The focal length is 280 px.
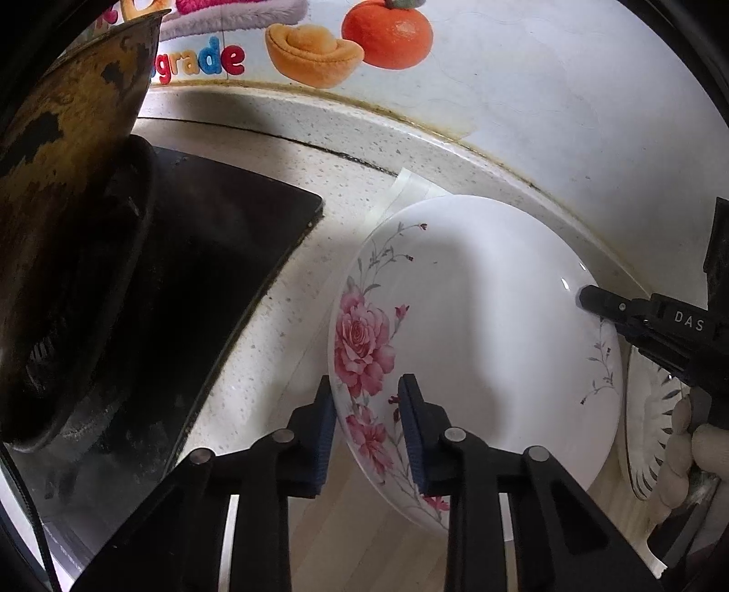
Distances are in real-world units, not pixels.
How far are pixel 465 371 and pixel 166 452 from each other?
18.0 cm

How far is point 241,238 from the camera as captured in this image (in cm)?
16.4

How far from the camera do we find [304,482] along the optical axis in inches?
2.51

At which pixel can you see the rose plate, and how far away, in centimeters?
(483, 346), 16.3 centimeters

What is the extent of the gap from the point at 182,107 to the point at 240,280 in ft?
0.823

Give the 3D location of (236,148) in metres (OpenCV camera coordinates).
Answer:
(-0.116, -0.143, 0.199)

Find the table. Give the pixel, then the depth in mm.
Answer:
[283,291], 158 mm

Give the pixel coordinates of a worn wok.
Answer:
(67, 191)

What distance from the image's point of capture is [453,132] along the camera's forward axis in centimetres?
17.3

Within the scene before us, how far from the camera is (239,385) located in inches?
5.27

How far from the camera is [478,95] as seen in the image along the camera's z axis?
13.8 centimetres

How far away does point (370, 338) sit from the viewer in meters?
0.136

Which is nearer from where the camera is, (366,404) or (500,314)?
(366,404)

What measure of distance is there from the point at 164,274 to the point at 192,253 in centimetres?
2.4

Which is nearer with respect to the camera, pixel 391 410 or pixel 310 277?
pixel 391 410

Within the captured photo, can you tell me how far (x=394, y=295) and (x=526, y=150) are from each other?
15.1cm

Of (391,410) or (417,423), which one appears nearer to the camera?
(417,423)

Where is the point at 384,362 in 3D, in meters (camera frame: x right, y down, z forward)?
(0.009, 0.027, 0.141)

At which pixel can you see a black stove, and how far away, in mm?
(191,291), 144 mm

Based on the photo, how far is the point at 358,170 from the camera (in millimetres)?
205

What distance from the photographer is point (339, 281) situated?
166 millimetres

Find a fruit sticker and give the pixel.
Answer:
(388, 31)
